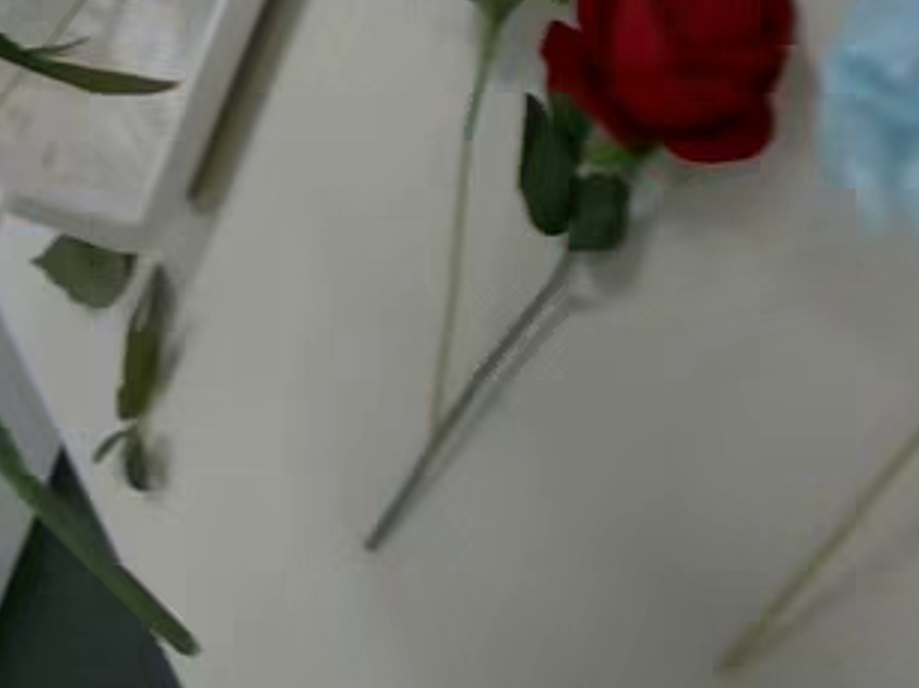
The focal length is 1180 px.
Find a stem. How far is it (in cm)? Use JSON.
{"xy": [555, 282], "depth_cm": 49.1}
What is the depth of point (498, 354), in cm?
51.0
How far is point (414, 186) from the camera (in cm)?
58.4
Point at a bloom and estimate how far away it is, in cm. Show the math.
Position in the image: (669, 43)
Edge pixels: (578, 9), (773, 87)
Apparent size = √((773 − 578)² + (87 − 9)²) = 210 px
Real size ≈ 7.3 cm
Distance from the camera = focal length × real size ÷ apparent size = 1180 × 7.3 ÷ 210 = 41.0 cm
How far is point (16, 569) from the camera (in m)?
2.93
